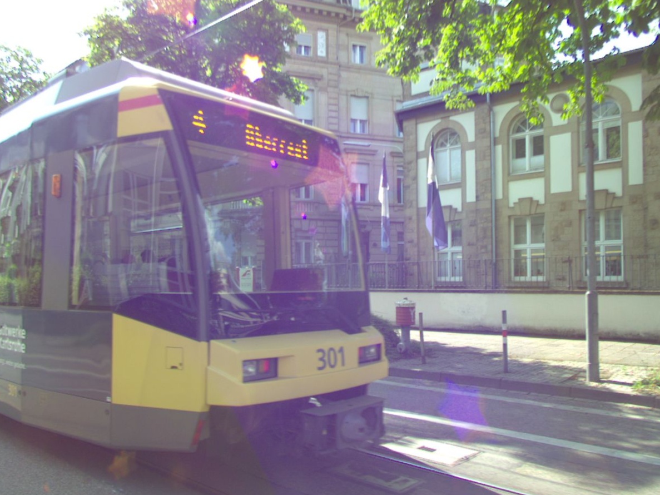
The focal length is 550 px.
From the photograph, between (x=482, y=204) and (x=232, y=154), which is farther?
(x=482, y=204)

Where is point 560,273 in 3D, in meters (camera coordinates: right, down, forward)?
(7.62, 0.83, 18.29)

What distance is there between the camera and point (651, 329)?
11.1 metres

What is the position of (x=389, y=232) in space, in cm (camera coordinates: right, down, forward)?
(52, -12, 485)

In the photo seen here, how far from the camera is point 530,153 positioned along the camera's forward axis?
19.6 metres

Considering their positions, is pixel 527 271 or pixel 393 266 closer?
pixel 393 266

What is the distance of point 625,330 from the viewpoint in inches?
449

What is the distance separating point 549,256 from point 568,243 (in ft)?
2.49

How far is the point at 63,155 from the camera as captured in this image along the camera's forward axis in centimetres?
449

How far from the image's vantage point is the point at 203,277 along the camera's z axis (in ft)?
20.5

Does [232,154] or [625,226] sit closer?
[232,154]

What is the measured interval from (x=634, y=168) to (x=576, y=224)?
232 cm

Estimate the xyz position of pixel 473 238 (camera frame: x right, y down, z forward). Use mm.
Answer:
(5285, -322, 20473)

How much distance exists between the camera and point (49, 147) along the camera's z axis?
4540mm

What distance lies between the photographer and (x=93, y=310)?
4100mm

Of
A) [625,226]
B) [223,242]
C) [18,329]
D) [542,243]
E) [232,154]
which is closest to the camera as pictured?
[223,242]

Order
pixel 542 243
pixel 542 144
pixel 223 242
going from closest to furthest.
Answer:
pixel 223 242 < pixel 542 243 < pixel 542 144

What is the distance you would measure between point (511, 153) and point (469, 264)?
13.7 ft

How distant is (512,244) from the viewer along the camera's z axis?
1960cm

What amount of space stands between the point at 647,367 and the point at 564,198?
428 inches

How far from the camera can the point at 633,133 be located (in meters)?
17.0

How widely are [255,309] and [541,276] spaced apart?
17227 millimetres

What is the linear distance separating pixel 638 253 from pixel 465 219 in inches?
234
